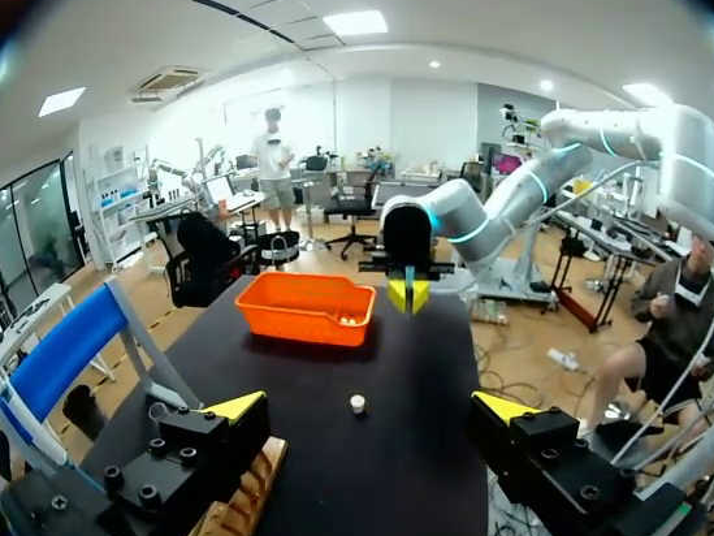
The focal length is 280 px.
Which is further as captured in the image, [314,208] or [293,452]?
[314,208]

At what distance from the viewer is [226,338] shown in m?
0.58

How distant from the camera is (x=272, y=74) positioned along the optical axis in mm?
3601

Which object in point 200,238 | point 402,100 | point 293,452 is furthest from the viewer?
point 402,100

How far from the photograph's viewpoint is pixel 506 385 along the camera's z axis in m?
1.28

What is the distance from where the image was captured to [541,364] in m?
1.38

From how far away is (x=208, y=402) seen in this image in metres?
0.41

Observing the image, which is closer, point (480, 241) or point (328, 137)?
point (480, 241)

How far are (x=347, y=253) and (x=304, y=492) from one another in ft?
8.91

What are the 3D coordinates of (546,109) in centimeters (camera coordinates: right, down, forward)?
(353.2, -316.3, 371.0)

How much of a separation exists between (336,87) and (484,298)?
4584mm

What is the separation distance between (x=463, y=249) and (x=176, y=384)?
0.57 metres

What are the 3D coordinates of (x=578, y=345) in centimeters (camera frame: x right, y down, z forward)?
(161.2, 52.0, 148.0)

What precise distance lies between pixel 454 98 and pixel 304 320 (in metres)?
5.13

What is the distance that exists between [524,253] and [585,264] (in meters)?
1.74

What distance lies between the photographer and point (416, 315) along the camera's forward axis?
0.65 meters

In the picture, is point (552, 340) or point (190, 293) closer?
point (190, 293)

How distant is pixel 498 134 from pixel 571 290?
344.0 centimetres

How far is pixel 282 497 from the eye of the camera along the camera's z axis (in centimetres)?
26.8

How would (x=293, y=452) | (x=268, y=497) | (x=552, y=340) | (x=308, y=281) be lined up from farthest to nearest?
(x=552, y=340)
(x=308, y=281)
(x=293, y=452)
(x=268, y=497)

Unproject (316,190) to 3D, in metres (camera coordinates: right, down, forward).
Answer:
(-0.575, -1.110, 3.820)

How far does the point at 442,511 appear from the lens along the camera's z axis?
0.792 feet

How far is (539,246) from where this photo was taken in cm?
323.5
